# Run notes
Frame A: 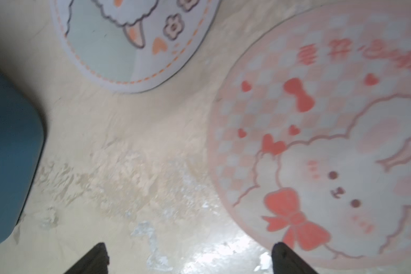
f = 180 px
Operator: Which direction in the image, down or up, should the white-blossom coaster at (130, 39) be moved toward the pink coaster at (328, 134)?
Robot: down
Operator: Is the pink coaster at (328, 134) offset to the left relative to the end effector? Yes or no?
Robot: No
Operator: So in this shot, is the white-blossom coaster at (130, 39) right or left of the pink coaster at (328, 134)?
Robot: left
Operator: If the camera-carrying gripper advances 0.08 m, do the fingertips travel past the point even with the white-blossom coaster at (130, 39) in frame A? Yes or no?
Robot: No
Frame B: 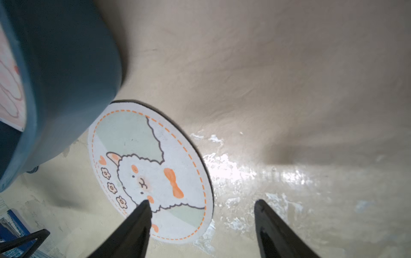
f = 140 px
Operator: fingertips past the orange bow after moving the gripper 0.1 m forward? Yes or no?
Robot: Yes
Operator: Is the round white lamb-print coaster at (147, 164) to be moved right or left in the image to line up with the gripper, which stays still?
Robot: right
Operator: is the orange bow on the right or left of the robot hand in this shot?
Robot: left
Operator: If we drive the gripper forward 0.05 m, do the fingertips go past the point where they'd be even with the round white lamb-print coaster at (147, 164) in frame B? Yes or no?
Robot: No
